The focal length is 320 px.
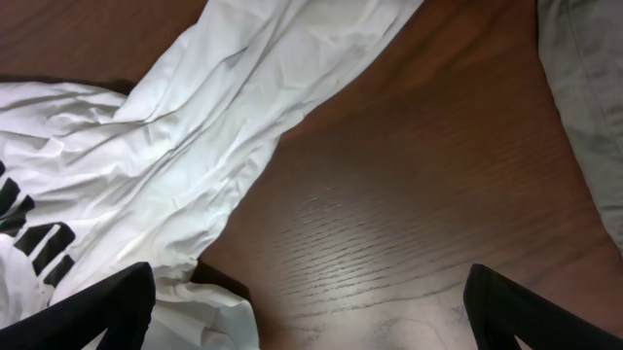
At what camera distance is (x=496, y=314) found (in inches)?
3.16

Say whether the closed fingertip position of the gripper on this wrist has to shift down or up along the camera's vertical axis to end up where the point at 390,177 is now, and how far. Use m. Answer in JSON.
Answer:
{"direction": "up", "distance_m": 0.032}

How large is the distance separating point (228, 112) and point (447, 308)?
0.813 feet

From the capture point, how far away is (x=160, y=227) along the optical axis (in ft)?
1.021

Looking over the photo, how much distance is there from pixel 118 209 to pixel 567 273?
1.266 ft

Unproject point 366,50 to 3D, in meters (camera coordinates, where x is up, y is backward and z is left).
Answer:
(0.093, -0.237, -0.044)

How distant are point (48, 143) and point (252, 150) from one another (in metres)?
0.212

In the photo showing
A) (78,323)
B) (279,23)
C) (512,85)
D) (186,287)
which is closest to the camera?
(78,323)

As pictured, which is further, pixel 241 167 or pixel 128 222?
pixel 128 222

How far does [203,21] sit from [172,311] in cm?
27.2

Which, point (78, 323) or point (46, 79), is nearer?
point (78, 323)

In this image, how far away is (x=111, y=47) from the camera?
0.293 m

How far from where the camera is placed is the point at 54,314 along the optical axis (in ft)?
0.204

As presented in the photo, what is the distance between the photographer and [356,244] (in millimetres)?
271

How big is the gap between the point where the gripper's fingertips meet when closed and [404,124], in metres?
0.180

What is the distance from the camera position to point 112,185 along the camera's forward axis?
30.1 centimetres

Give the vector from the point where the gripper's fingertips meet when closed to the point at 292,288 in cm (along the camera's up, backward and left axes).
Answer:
(-7.2, -20.0, 1.5)

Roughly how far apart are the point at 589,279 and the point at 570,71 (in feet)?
0.499

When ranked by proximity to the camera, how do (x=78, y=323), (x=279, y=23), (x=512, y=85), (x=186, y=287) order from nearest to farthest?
(x=78, y=323) → (x=512, y=85) → (x=279, y=23) → (x=186, y=287)

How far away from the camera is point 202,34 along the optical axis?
0.795 ft

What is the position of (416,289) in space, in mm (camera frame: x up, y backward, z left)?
(-97, -265, -91)

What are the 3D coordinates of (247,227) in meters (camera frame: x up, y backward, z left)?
(-0.050, -0.294, 0.057)

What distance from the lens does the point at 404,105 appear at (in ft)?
0.784

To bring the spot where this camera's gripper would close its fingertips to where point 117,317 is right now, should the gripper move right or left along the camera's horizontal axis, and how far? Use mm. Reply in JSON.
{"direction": "left", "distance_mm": 48}

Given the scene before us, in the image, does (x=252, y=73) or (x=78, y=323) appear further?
(x=252, y=73)

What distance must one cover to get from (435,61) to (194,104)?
19.8 centimetres

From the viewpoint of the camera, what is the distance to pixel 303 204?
0.276 meters
